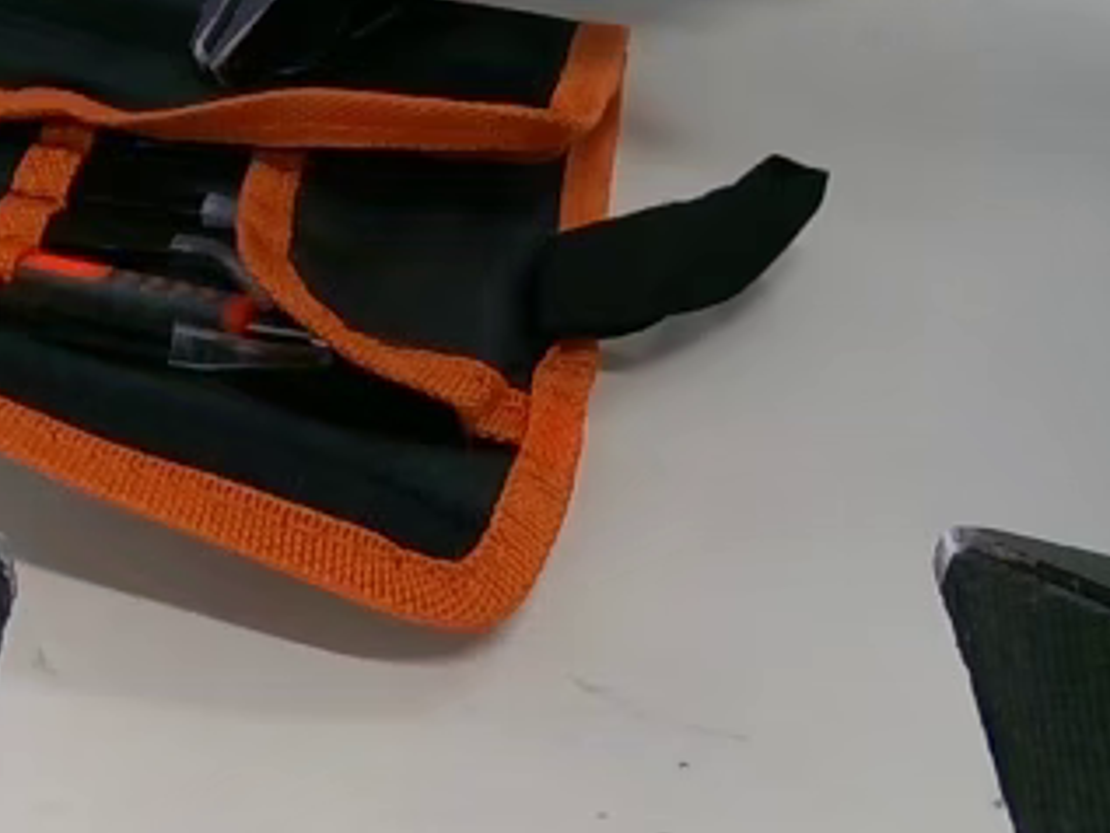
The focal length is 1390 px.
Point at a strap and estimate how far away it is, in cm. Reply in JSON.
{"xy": [632, 271], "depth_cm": 22.1}
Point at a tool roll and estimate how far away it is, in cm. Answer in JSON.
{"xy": [299, 323], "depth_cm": 21.0}
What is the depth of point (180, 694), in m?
0.179
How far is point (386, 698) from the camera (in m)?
0.179
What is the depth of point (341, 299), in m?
0.224
